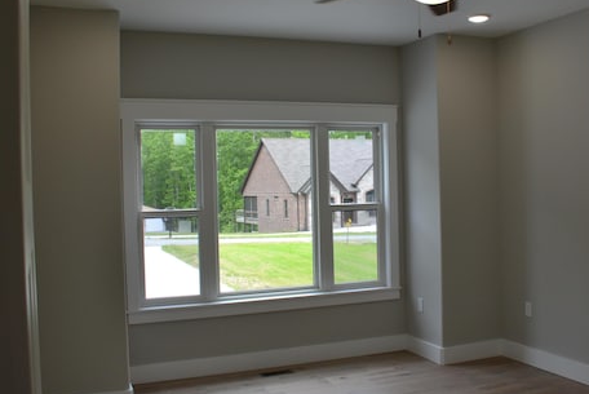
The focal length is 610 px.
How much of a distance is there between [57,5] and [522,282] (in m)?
4.00

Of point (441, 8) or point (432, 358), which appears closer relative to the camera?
point (441, 8)

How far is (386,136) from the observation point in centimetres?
544

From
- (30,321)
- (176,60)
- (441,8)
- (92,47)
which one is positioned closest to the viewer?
(30,321)

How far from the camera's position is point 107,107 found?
163 inches

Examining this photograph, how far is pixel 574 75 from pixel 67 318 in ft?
12.8

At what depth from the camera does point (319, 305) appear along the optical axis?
525 cm

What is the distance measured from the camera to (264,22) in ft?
14.9

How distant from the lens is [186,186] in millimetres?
5046

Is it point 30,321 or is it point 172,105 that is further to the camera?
point 172,105

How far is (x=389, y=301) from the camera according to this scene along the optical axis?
5480mm

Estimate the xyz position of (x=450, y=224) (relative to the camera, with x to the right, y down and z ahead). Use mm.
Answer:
(1288, 224, 4998)

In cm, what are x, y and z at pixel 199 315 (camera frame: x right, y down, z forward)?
(-75, 94, 491)

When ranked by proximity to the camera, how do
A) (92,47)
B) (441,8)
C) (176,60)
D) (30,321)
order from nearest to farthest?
(30,321) < (441,8) < (92,47) < (176,60)

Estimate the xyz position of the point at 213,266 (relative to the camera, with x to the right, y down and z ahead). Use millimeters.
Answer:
(-657, 572, 5066)

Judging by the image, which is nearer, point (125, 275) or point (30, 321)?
point (30, 321)

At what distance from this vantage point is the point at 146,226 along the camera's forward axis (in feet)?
16.1

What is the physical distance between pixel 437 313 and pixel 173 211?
2324 mm

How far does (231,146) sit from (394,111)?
1.48 meters

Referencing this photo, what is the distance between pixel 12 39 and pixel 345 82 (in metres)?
4.80

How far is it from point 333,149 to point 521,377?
2.43 meters

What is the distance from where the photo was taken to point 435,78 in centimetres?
495

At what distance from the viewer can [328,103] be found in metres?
5.24
